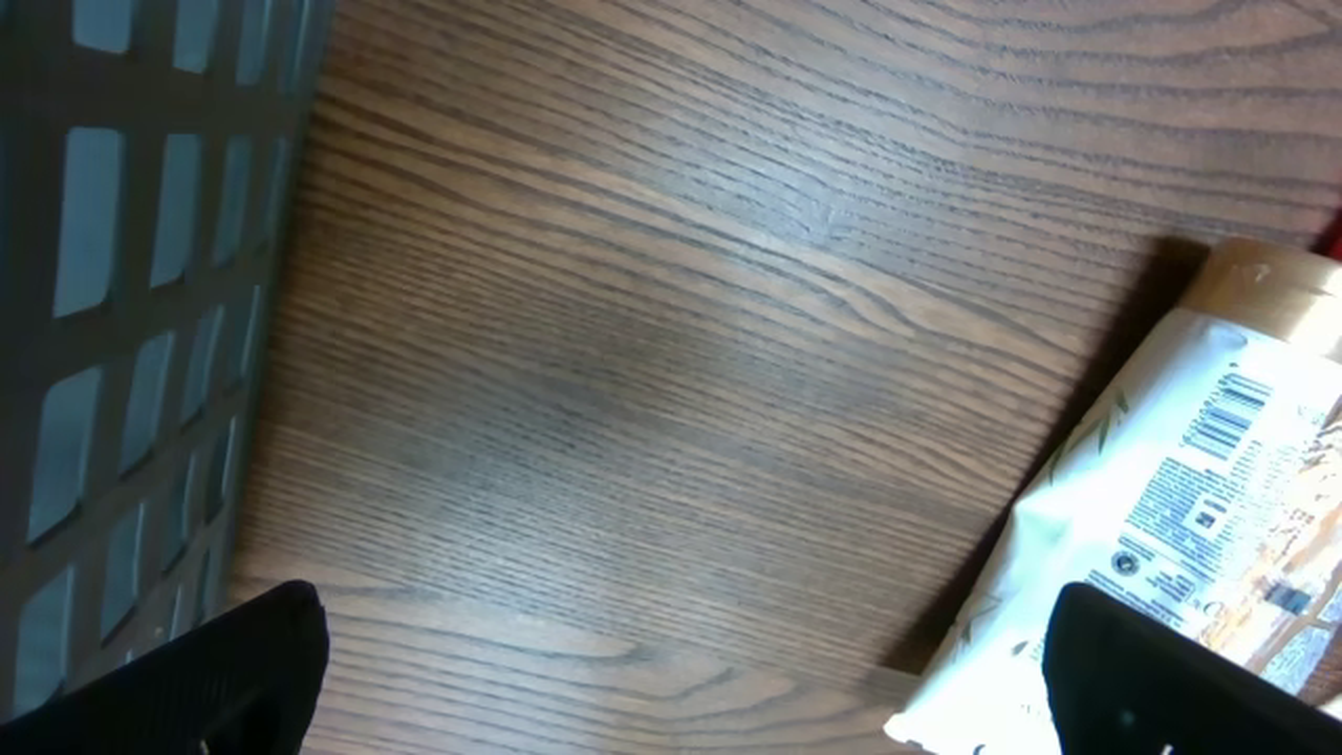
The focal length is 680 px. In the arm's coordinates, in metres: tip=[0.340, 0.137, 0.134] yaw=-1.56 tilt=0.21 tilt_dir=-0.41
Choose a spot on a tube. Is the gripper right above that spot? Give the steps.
Tube: at (1185, 493)
Where the gripper would land: (636, 367)
Error right in the image: about 0.175 m
Error up in the image: about -0.033 m
Image right, in the arm's axes = (cos(yaw), sin(yaw)) = (cos(-1.56), sin(-1.56)) = (0.011, -1.000)
Image up, in the arm's axes = (-sin(yaw), cos(yaw)) = (1.000, 0.011)
Move = error right * image right + error up * image up = 0.175 * (0.011, -1.000) + (-0.033) * (1.000, 0.011) = (-0.031, -0.175) m
New position = tip + move = (0.340, 0.137) + (-0.031, -0.175) = (0.309, -0.038) m
Distance to move = sqrt((-0.031)^2 + (-0.175)^2) = 0.178 m
Lined up (within 0.02 m)? 0.178 >= 0.02, so no
